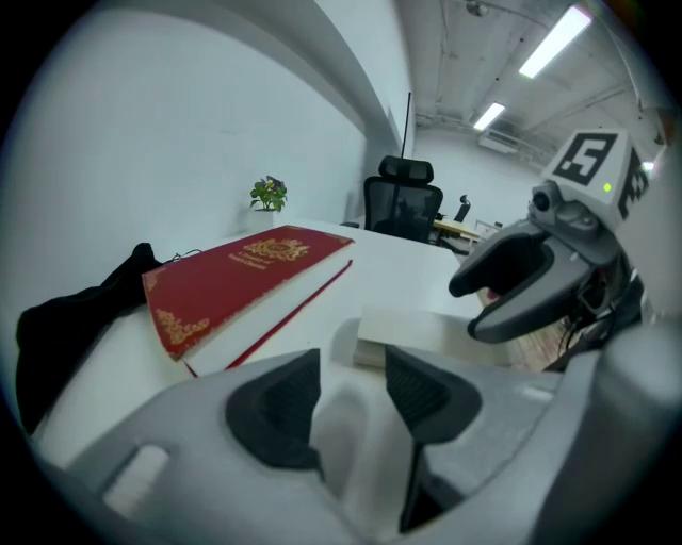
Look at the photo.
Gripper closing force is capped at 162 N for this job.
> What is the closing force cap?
The closing force is capped at 162 N.
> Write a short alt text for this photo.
Two grippers at a white table with a red and gold book in a bright office.
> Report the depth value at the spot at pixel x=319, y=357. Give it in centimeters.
9.6 cm.
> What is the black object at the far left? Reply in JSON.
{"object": "black cloth-like item"}
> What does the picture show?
A wide-angle view shows gripper jaws over a white table with a large red book, a pale flat object, a black cloth-like item and a small potted plant, with an office chair behind.
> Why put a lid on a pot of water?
To make it boil faster
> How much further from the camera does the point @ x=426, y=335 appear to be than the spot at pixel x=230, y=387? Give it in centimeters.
7.1 cm.
